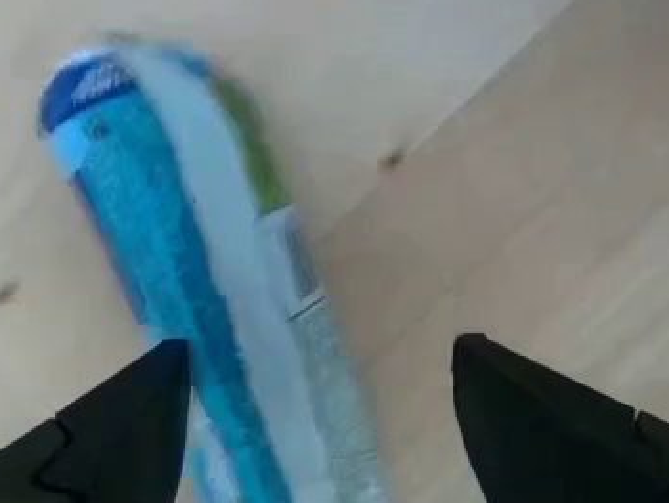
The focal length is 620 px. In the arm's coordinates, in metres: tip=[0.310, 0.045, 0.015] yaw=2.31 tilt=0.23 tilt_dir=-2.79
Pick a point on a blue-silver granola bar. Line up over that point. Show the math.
Blue-silver granola bar: at (197, 280)
Where the gripper would land: (315, 355)
Gap right in the image ≈ -0.020 m
Gap up in the image ≈ 0.014 m
Image right, in the arm's axes = (cos(yaw), sin(yaw)) = (cos(2.31), sin(2.31)) = (-0.674, 0.739)
Image up, in the arm's axes = (-sin(yaw), cos(yaw)) = (-0.739, -0.674)
Move = gap right × image right + gap up × image up = -0.020 × (-0.674, 0.739) + 0.014 × (-0.739, -0.674) = (0.003, -0.024) m
Target = tip + move = (0.310, 0.045) + (0.003, -0.024) = (0.313, 0.021) m
Length of the move = √(0.003² + (-0.024)²) = 0.024 m
Lined up before moving (within 0.02 m)? 0.024 ≥ 0.02, so no
